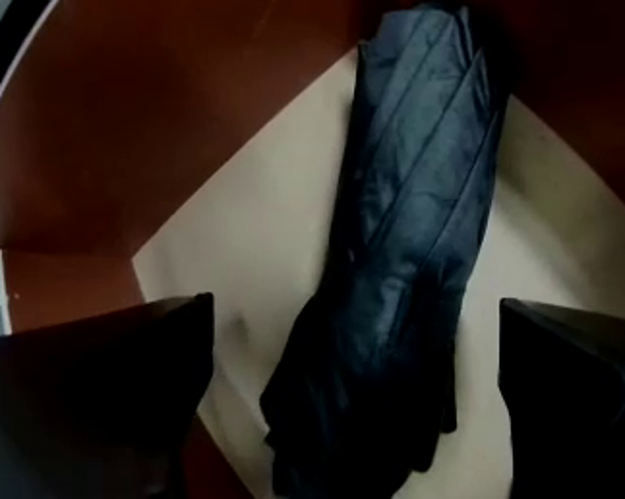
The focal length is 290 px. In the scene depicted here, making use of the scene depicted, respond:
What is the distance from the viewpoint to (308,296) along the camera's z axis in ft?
0.512

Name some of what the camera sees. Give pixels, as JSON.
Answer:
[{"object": "folded black fabric umbrella", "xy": [409, 176]}]

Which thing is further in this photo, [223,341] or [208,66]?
[223,341]

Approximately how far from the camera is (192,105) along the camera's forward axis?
128 millimetres

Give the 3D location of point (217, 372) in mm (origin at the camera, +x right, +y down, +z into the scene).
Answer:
(-58, 77, 183)

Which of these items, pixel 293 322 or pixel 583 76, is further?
pixel 293 322

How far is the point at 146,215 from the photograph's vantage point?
18.2 centimetres

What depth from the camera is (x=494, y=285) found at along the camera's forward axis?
0.403 ft

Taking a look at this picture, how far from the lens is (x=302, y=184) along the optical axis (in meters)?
0.157

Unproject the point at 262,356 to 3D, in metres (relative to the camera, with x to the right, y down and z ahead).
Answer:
(-0.028, 0.060, 0.168)

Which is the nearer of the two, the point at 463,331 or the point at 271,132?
the point at 463,331

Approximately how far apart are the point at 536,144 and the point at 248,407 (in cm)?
21.2

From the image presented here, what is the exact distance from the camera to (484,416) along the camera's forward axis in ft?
0.412

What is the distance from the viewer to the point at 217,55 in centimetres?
10.9

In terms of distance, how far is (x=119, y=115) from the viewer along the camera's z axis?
4.34 inches

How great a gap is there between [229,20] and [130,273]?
0.626ft

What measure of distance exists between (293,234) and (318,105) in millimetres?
75

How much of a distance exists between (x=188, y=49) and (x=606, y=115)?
17.1 centimetres
